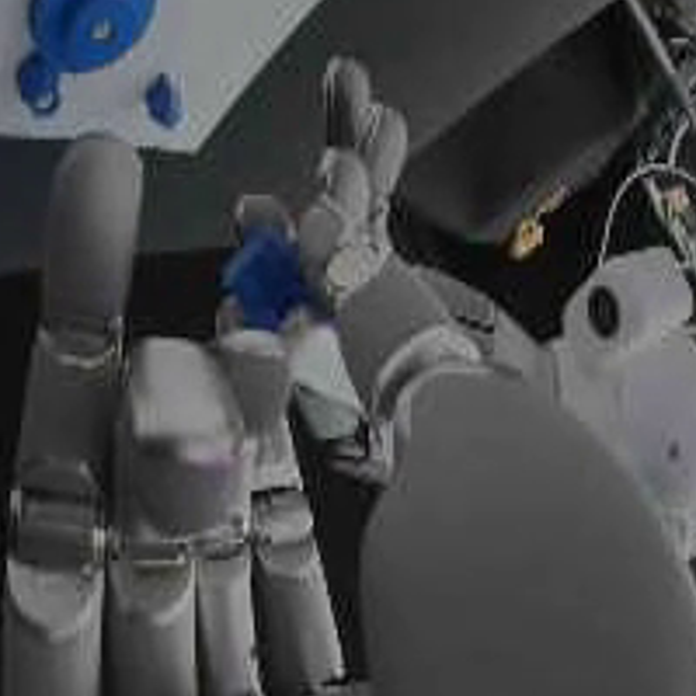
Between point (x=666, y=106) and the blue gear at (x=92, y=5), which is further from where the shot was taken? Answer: point (x=666, y=106)
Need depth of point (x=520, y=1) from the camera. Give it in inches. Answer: 17.3 inches
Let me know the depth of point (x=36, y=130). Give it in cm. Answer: 22.1 centimetres
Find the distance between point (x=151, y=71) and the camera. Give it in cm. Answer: 25.0 centimetres
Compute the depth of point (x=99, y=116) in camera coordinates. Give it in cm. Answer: 24.8 centimetres
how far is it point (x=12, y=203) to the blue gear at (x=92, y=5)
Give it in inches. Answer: 5.7 inches
